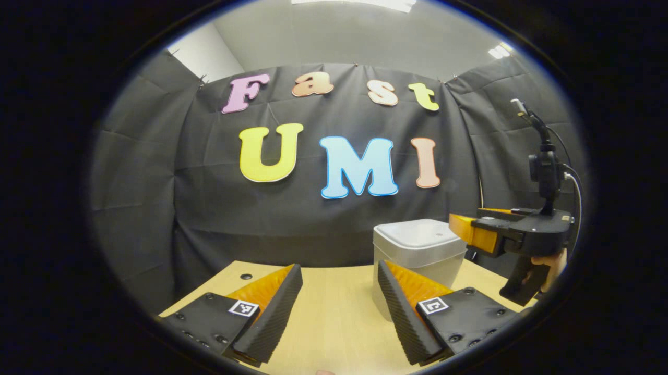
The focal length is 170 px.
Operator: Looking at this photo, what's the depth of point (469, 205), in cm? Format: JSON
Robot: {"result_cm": 88}
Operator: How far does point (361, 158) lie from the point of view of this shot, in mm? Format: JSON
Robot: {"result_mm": 847}
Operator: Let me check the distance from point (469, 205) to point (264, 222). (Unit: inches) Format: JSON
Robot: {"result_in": 51}
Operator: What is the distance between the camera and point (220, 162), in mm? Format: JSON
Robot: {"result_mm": 759}
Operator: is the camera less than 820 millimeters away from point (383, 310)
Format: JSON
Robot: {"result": true}
